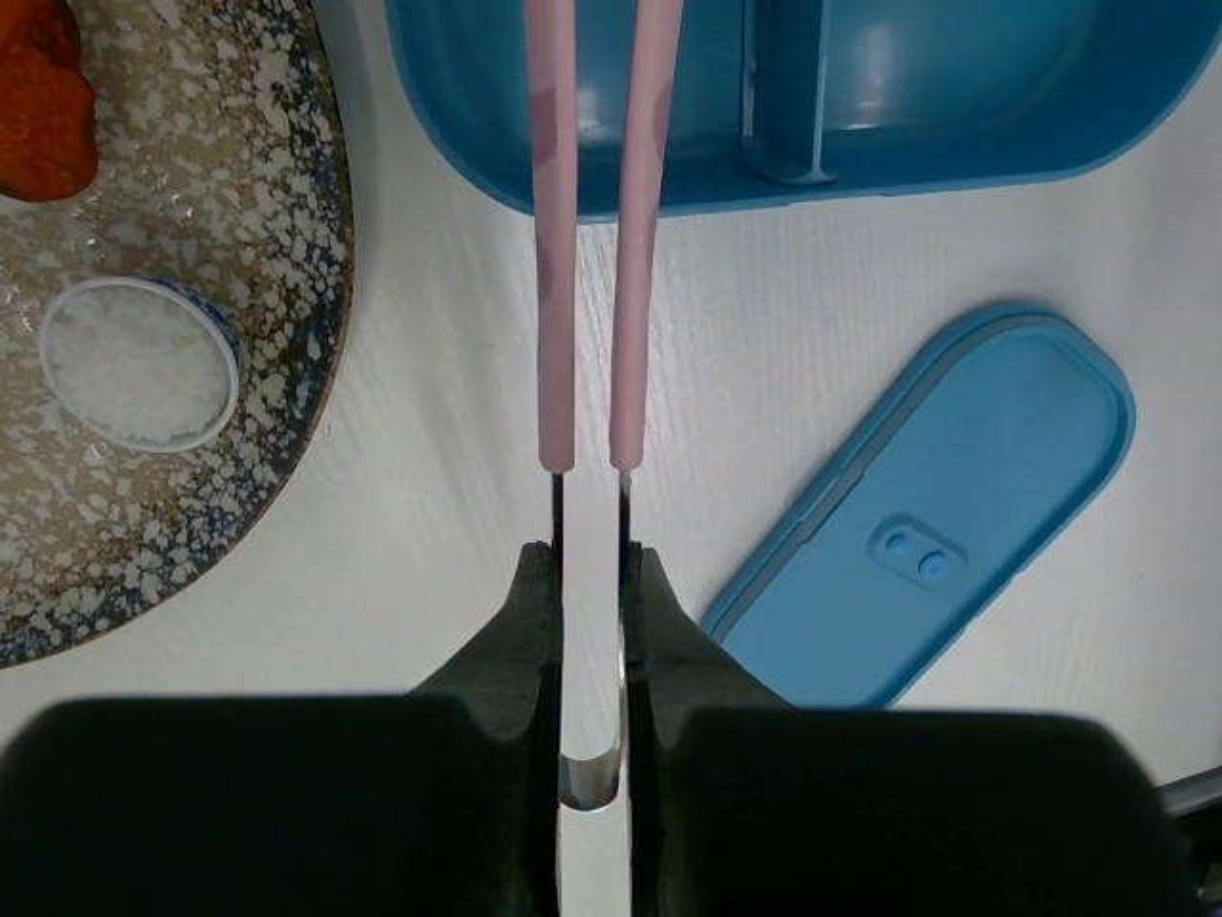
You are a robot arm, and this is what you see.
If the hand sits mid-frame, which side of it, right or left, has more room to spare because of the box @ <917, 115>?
left
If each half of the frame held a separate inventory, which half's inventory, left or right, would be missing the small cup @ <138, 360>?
right
